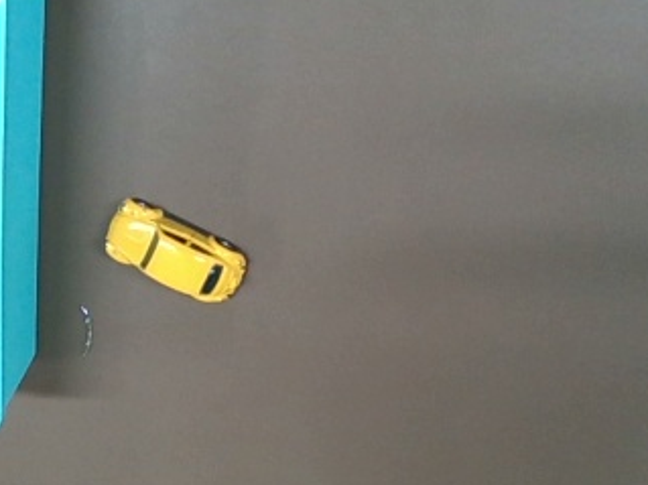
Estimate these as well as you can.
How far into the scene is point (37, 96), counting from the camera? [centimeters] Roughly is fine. Estimated at 55cm.
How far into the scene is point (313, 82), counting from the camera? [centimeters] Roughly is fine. Estimated at 57cm.
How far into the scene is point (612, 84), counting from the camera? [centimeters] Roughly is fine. Estimated at 58cm.
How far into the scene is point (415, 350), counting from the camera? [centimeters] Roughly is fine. Estimated at 63cm.
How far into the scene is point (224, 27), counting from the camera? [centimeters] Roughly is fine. Estimated at 56cm.
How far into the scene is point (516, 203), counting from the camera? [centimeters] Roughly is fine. Estimated at 60cm.
